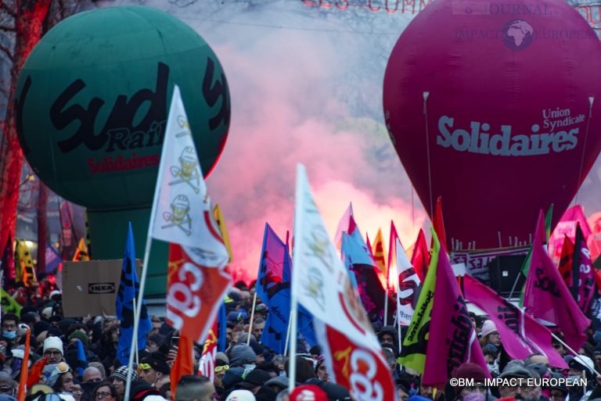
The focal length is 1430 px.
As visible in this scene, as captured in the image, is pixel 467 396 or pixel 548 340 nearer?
pixel 467 396

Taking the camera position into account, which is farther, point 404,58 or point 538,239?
point 404,58

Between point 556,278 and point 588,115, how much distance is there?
10473 millimetres

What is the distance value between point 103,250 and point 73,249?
18.4 metres

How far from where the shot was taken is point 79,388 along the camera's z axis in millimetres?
10625

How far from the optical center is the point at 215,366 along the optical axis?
39.1 feet

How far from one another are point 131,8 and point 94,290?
523 cm

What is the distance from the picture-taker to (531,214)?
23.6 metres

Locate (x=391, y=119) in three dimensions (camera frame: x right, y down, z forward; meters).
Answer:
(1.57, -1.41, 24.73)

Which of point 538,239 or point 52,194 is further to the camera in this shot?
point 52,194

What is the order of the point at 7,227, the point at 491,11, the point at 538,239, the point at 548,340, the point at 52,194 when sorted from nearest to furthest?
the point at 548,340, the point at 538,239, the point at 491,11, the point at 7,227, the point at 52,194

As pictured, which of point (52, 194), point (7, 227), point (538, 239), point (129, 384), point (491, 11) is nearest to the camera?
point (129, 384)

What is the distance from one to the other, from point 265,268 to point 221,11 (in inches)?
935

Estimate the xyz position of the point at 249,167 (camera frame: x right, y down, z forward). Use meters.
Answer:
(-1.35, -0.87, 37.84)

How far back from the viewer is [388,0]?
41.1 metres

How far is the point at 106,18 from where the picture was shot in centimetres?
2081

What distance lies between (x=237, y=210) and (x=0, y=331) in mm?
20648

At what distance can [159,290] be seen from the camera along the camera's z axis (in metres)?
21.9

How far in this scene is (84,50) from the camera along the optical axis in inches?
805

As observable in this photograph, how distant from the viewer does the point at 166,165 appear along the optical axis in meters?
8.51

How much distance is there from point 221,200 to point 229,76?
3686mm

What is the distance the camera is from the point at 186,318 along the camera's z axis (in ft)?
27.5

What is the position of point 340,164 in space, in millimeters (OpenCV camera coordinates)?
(1091, -994, 39531)
